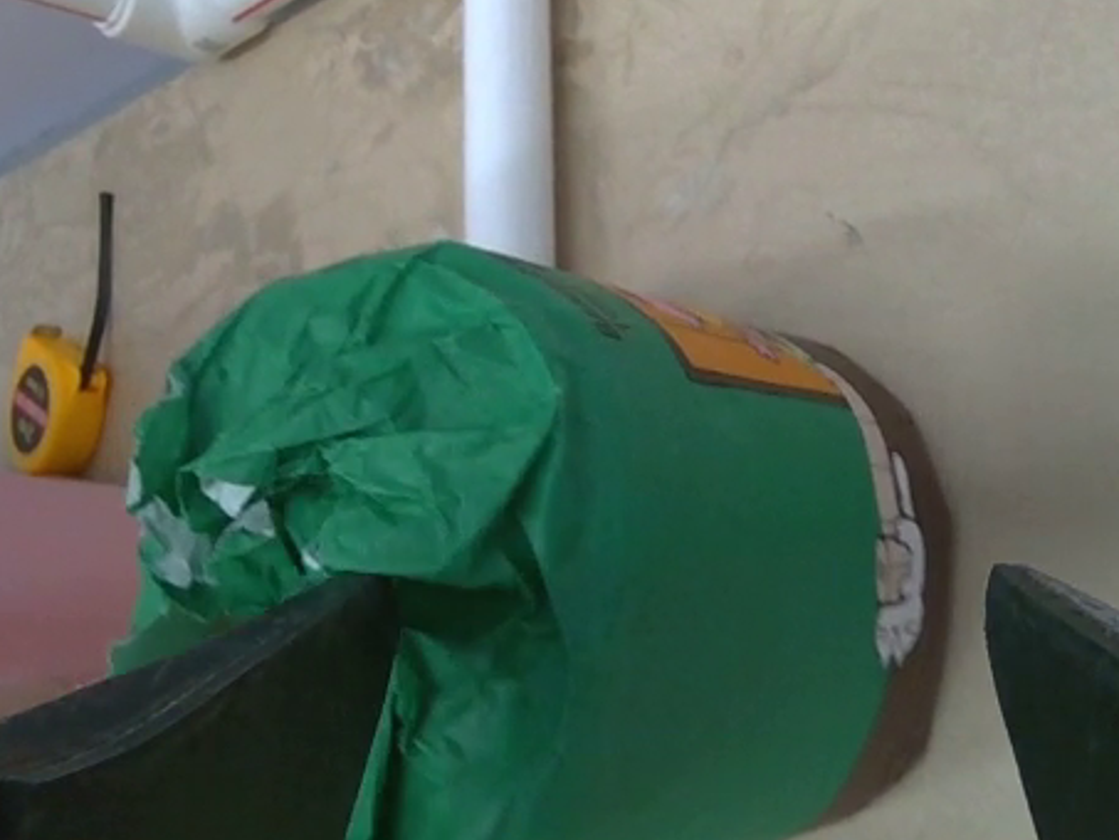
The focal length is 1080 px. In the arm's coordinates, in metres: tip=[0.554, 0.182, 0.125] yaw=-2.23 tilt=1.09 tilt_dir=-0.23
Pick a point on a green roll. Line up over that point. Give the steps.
Green roll: pixel (465, 423)
Spot straight below the gripper: (991, 558)
Error right in the image ≈ -0.023 m
Error up in the image ≈ 0.021 m
Image right, in the arm's axes = (cos(yaw), sin(yaw)) = (cos(-2.23), sin(-2.23)) = (-0.612, -0.790)
Image up, in the arm's axes = (-sin(yaw), cos(yaw)) = (0.790, -0.612)
Move = error right * image right + error up * image up = -0.023 * (-0.612, -0.790) + 0.021 * (0.790, -0.612) = (0.031, 0.005) m
Target = tip + move = (0.554, 0.182) + (0.031, 0.005) = (0.585, 0.187) m
Length of the move = sqrt(0.031^2 + 0.005^2) = 0.031 m
Lined up before the move (within 0.02 m)? 0.031 >= 0.02, so no
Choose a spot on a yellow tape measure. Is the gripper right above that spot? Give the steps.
Yellow tape measure: pixel (58, 379)
Spot straight below the gripper: (991, 558)
Error right in the image ≈ -0.407 m
Error up in the image ≈ 0.073 m
Image right, in the arm's axes = (cos(yaw), sin(yaw)) = (cos(-2.23), sin(-2.23)) = (-0.612, -0.790)
Image up, in the arm's axes = (-sin(yaw), cos(yaw)) = (0.790, -0.612)
Move = error right * image right + error up * image up = -0.407 * (-0.612, -0.790) + 0.073 * (0.790, -0.612) = (0.307, 0.277) m
Target = tip + move = (0.554, 0.182) + (0.307, 0.277) = (0.861, 0.459) m
Length of the move = sqrt(0.307^2 + 0.277^2) = 0.413 m
Lined up (within 0.02 m)? 0.413 >= 0.02, so no
